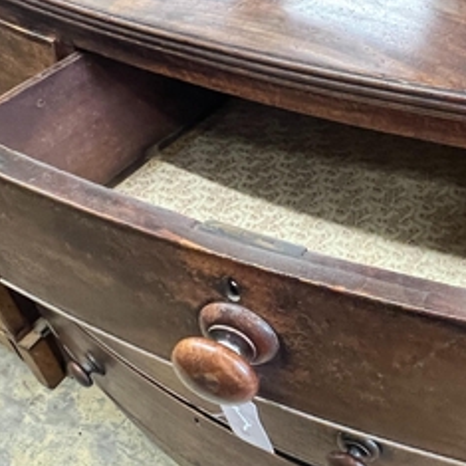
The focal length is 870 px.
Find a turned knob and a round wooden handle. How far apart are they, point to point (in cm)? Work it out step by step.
Turned knob: pixel (225, 353), depth ≈ 47.7 cm
Round wooden handle: pixel (215, 371), depth ≈ 47.9 cm
Gap in the image plane ≈ 1.2 cm
Depth gap = 47.9 − 47.7 = 0.2 cm
Straight-line distance = √(gap in the image plane² + depth gap²) = √(1.2² + 0.2²) = 1.2 cm
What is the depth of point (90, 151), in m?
0.62
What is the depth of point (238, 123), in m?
0.72
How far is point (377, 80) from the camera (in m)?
0.47
